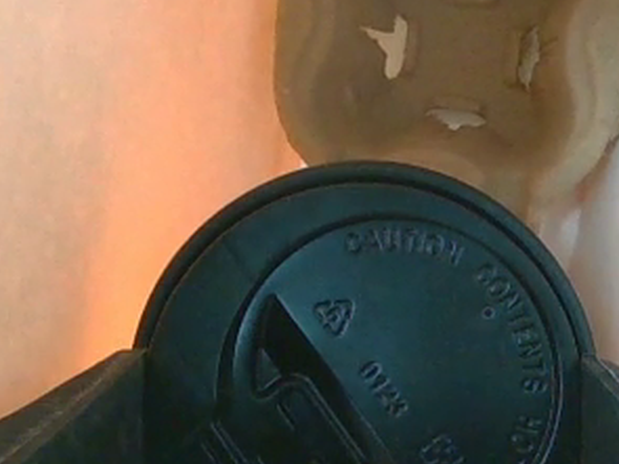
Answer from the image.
**Question:** Range to pixel [263, 257]? No need to be exact.
**Answer:** It's 14 centimetres away.

**Question:** Distance from camera to pixel [340, 282] minus distance to pixel [68, 429]: what is it? No need to be exact.
**Answer:** I'd say 4 centimetres.

**Question:** Checking: how far is pixel [309, 326] from my camera right now? No need to be exact.
**Answer:** I'd estimate 14 centimetres.

**Question:** Estimate how far from the lens pixel [408, 183] is. No need to be exact.
**Answer:** 15 centimetres.

